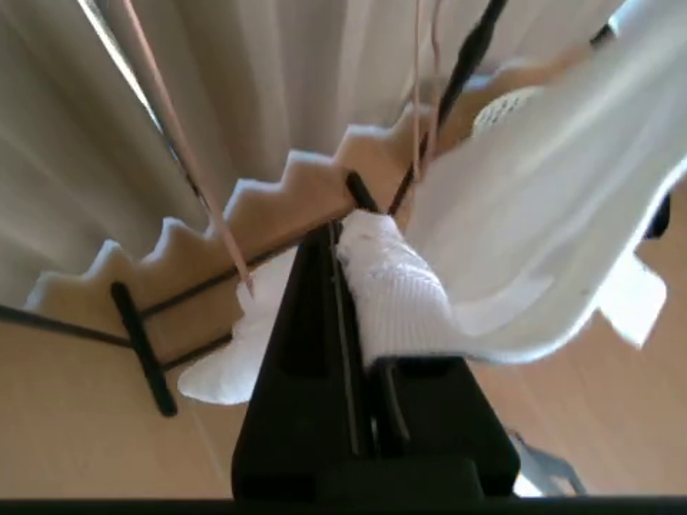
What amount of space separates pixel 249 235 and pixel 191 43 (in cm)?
66.4

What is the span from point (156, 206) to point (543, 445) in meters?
1.237

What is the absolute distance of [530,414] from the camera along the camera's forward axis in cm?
131.2

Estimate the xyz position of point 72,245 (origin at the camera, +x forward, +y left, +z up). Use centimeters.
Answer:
(120.5, 72.6, 3.3)

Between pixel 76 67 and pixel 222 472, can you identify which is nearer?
pixel 76 67

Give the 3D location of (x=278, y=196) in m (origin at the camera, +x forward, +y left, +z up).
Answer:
(1.457, 0.205, 0.190)

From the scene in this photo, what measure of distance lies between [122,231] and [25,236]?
223 millimetres

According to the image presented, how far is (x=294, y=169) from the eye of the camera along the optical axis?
1488mm

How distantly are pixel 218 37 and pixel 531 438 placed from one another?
123.3 cm

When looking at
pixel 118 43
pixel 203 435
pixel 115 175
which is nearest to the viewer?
pixel 118 43

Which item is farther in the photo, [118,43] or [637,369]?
[637,369]

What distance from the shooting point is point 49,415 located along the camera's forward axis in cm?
123.1

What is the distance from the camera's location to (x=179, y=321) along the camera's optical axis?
1327 millimetres

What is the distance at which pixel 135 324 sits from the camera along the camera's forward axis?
129.3cm

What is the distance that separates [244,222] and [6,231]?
62.3 centimetres

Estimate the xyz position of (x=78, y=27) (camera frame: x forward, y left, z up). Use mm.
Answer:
(624, 369, 320)

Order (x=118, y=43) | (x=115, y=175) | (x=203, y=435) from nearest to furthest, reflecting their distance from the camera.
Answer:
(x=118, y=43) → (x=115, y=175) → (x=203, y=435)

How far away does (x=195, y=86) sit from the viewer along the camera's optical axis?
92.4 centimetres

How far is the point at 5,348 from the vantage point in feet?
4.170

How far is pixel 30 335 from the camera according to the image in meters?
1.280

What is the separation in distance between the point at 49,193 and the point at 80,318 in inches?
18.65

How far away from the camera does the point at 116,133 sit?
90.6 cm

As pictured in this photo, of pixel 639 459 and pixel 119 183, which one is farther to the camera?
pixel 639 459
